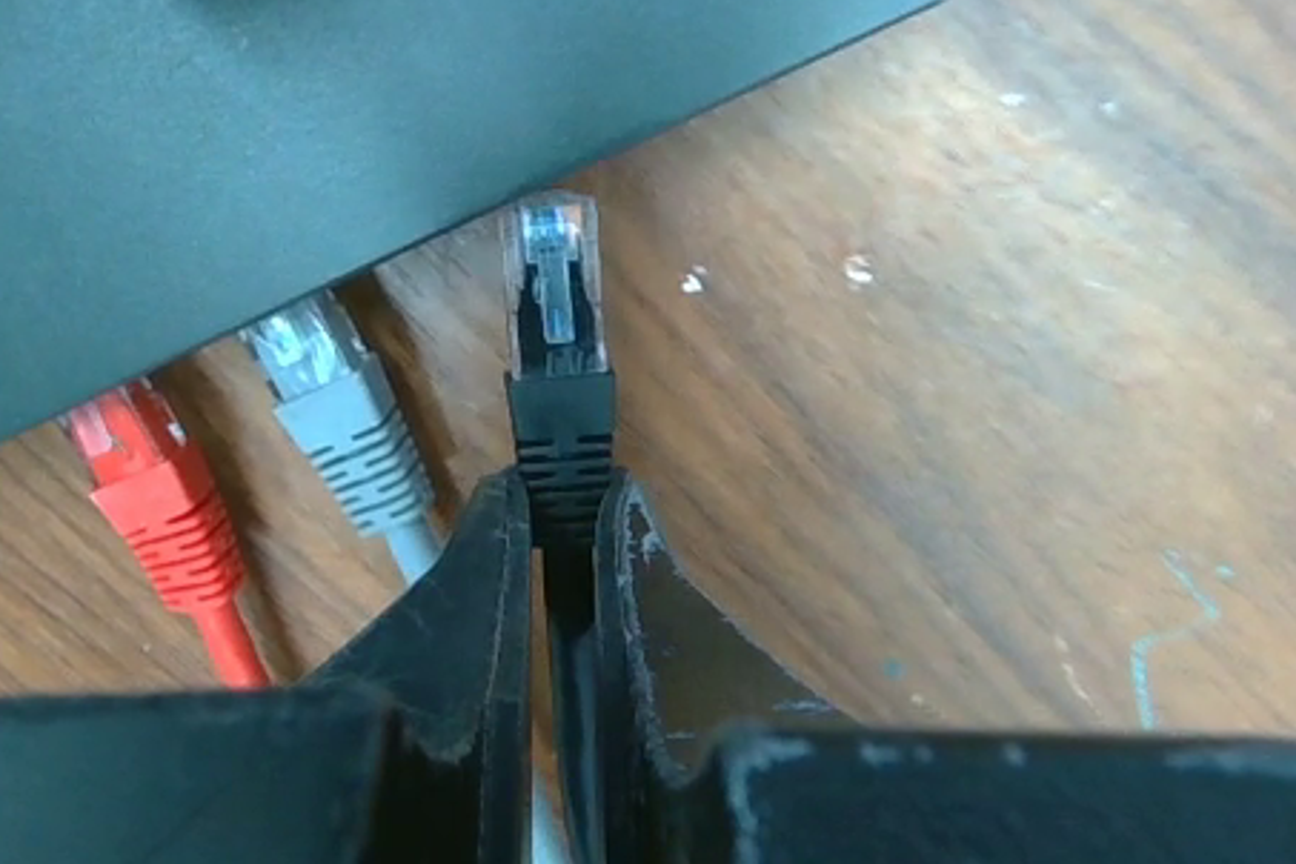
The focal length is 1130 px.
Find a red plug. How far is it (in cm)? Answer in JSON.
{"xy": [155, 487], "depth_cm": 15.5}
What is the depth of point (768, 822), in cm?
3.2
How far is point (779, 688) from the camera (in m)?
0.082
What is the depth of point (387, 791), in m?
0.038
